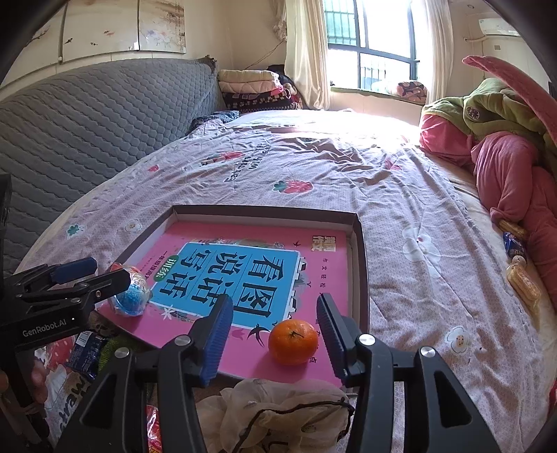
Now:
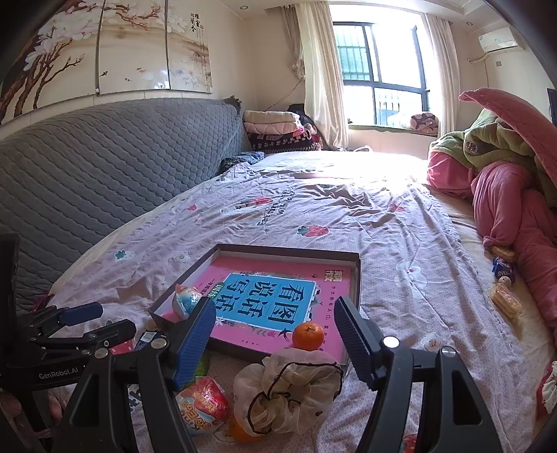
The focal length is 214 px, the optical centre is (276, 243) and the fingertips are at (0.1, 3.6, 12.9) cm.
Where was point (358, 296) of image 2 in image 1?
[363, 270]
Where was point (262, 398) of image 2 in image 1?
[232, 451]
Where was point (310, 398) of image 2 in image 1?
[300, 451]
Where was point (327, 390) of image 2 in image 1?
[329, 437]
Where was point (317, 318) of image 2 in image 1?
[304, 308]
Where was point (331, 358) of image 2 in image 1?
[333, 388]
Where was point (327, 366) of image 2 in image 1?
[328, 405]
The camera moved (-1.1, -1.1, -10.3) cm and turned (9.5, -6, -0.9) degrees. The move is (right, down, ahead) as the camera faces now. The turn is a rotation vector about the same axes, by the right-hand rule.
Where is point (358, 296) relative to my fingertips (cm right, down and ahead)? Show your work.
Same point in image 1: (363, 270)
Lens distortion: small
Without the rotation = (363, 270) rotated by (-9.5, 6, 0.9) degrees = (394, 311)
Shift in x = 394 - 358 = 36 px
Pixels from centre = 394 - 276 = 118 px
Depth = (focal length * move right - pixels from centre * move ahead) / shift = (214 * (-1.1) - 118 * (-10.3)) / 36 = (-235.4 - (-1215.4)) / 36 = 980 / 36 = 27.2 cm
Right of the camera ~ 11.2 cm
Down from the camera ~ 7.1 cm
From the fingertips = (right, down, depth) - fingertips = (11.2, 7.1, 27.2) - (0.1, 3.6, 12.9) = (11.1, 3.5, 14.3) cm
Between the fingers? no
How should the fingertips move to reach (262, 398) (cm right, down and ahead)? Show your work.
Same point in image 1: (232, 451)
Lens distortion: too large to triangulate
Depth by eye ~ 15.9 cm
Right of the camera ~ -1.3 cm
Down from the camera ~ 14.2 cm
From the fingertips = (right, down, depth) - fingertips = (-1.3, 14.2, 15.9) - (0.1, 3.6, 12.9) = (-1.4, 10.6, 3.0) cm
Between the fingers? no
